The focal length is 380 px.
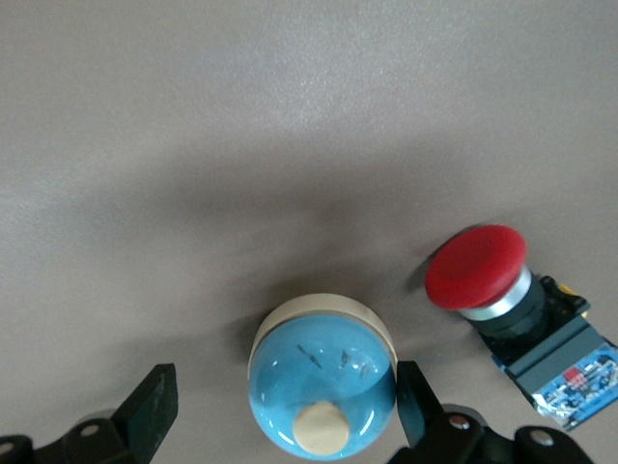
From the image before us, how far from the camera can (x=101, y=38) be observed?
0.432 ft

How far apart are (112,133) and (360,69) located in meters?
0.095

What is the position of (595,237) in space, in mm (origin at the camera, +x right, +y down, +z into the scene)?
(112, 1, 146)

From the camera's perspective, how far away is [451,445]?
9.5cm

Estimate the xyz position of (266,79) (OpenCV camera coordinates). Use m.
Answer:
(-0.016, -0.055, 0.134)

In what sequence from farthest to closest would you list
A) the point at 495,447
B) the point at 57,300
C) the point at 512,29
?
the point at 57,300, the point at 512,29, the point at 495,447

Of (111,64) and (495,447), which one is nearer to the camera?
(495,447)

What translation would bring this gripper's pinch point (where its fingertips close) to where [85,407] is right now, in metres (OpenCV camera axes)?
(-0.094, 0.021, 0.008)

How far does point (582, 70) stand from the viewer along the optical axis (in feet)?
0.429

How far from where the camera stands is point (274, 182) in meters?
0.143

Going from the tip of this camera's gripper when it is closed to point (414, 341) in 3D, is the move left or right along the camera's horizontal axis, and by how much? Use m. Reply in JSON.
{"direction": "right", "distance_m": 0.055}

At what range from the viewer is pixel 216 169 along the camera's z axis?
14.3 cm

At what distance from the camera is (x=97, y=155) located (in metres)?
0.142

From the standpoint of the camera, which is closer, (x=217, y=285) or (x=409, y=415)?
(x=409, y=415)

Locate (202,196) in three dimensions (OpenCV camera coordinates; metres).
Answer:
(-0.042, -0.014, 0.145)

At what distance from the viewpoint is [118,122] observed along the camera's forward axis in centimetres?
13.9

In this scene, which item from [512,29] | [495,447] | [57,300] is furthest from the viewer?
[57,300]

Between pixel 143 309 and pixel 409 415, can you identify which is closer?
pixel 409 415

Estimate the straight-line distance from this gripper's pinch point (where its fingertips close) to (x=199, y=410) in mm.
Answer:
46

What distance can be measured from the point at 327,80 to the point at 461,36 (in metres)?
0.048

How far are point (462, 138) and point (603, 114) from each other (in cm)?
5.1

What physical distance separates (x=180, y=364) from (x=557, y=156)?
17.6 centimetres

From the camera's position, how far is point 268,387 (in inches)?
5.00

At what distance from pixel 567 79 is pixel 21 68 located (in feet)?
0.645

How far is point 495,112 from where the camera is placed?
0.135 meters

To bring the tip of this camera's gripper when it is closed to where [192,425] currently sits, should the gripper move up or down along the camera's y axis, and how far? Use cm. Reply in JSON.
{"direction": "down", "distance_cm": 3.0}

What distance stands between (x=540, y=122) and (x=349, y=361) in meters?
0.110
